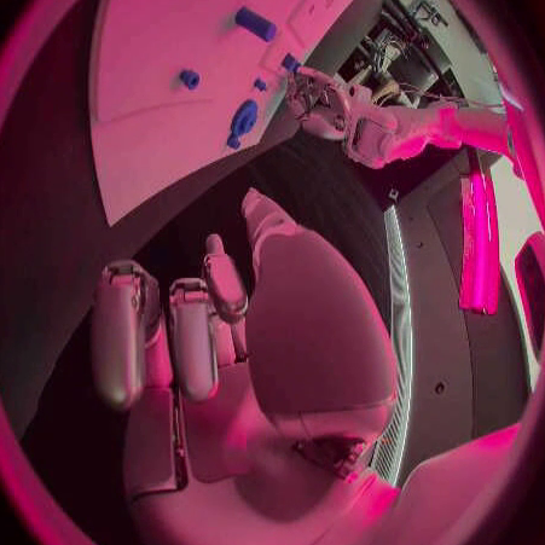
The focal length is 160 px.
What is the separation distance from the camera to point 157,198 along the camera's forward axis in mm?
208

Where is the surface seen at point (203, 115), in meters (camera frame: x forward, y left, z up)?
(0.158, 0.085, 0.160)

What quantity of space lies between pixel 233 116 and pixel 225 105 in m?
0.040

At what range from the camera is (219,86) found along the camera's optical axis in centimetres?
13.9

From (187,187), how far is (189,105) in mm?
164

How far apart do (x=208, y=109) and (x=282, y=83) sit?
0.198 m

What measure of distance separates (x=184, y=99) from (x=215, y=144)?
0.123m

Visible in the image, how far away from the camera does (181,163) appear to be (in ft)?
0.625

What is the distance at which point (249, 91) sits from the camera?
0.637 feet

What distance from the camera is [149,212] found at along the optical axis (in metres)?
0.207

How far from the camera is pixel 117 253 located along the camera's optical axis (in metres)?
0.181

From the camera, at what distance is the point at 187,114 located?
0.439ft

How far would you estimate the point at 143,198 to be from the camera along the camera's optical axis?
16.2 cm

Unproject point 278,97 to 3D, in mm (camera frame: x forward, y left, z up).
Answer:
(282, -19, 311)

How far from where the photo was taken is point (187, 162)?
7.89 inches

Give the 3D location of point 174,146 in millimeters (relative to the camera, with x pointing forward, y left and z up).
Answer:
(154, 118, 124)

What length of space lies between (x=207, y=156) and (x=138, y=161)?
139mm
